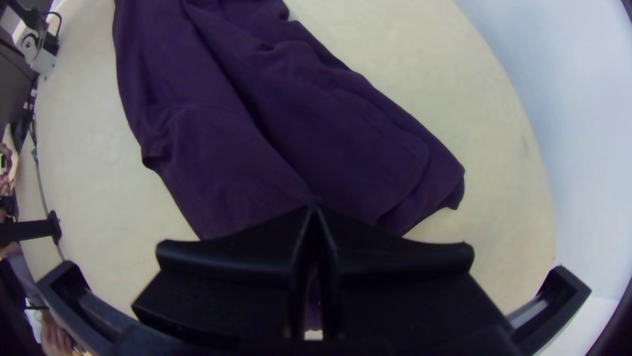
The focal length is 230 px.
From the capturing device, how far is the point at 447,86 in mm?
224

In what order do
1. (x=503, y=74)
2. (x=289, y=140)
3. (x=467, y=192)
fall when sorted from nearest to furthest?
(x=289, y=140)
(x=467, y=192)
(x=503, y=74)

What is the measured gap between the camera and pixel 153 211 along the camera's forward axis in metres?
0.181

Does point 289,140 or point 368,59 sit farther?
point 368,59

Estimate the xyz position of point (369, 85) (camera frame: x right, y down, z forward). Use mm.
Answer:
(45, -56, 185)

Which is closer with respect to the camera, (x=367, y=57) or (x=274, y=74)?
(x=274, y=74)

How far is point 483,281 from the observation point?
0.664 ft

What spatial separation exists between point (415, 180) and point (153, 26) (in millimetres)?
319

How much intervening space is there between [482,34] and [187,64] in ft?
1.320

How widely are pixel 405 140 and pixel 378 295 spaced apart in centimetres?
14.8

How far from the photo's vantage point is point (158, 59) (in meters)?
0.184

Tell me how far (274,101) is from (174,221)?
15.2 centimetres

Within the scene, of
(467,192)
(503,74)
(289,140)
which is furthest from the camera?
(503,74)

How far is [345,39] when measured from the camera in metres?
0.218

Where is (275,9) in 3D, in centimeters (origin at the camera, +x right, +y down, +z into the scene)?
(-4.2, -14.5, 19.7)

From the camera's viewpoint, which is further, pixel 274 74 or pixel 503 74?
pixel 503 74

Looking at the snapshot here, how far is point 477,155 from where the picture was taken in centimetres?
21.9

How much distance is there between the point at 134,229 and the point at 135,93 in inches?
5.75

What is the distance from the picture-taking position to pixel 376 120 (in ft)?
0.559

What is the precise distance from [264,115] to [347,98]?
6.6 cm

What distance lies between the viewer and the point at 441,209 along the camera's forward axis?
0.680 feet

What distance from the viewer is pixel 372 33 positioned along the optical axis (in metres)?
0.223

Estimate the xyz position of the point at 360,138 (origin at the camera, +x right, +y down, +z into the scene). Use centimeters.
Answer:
(3.2, -0.9, 16.2)
